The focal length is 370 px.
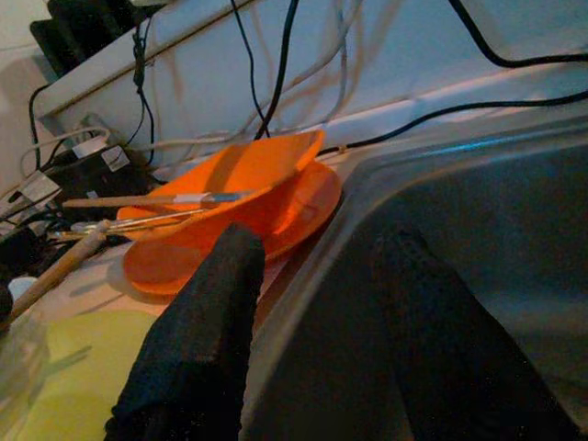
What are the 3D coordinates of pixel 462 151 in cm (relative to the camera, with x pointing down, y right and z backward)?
(-6.0, 15.5, -33.2)

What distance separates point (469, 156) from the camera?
321 mm

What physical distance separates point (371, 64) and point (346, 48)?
0.109 feet

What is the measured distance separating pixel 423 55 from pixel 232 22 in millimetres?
228

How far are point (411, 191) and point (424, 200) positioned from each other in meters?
0.015

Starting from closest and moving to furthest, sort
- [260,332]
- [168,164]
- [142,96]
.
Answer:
[260,332] → [142,96] → [168,164]

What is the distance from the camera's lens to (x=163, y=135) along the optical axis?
2.015 ft

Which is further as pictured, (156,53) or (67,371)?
(156,53)

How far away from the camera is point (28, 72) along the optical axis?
720mm

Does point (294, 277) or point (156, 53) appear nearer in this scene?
point (294, 277)

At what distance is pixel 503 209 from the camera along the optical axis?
315 mm

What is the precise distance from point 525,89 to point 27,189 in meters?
0.685

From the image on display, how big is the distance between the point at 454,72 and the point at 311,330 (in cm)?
30.5

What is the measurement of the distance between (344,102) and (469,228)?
21.4 centimetres

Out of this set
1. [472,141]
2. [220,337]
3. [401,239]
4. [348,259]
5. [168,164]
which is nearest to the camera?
[220,337]

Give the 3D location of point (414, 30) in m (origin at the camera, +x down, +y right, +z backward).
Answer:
(-0.189, 0.125, -0.372)

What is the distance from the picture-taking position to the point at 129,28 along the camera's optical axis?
587 mm

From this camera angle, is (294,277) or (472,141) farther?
(472,141)

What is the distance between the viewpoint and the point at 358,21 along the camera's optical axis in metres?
0.388

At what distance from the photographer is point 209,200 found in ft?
1.164

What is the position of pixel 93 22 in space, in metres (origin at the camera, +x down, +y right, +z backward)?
(-0.327, -0.332, -0.617)

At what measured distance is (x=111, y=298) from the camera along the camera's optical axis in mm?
355

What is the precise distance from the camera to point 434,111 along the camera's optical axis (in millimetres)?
398
